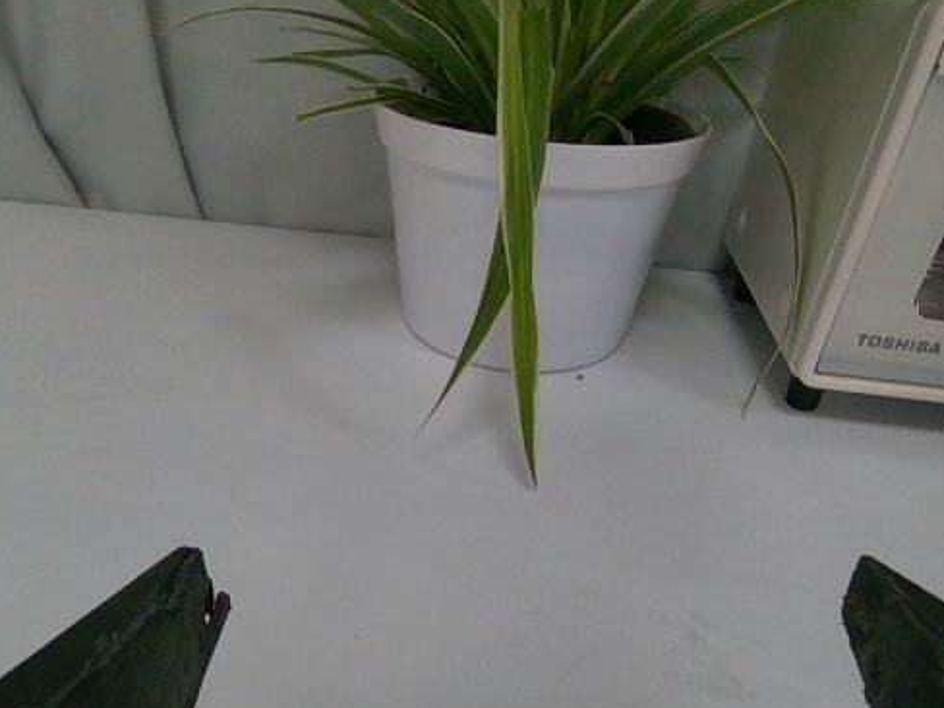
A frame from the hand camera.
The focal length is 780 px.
the oven near (912, 231) forward distance from tips along the approach axis: 25.8 cm
the oven near (912, 231) offset left or right of the gripper: right by 19.6 cm
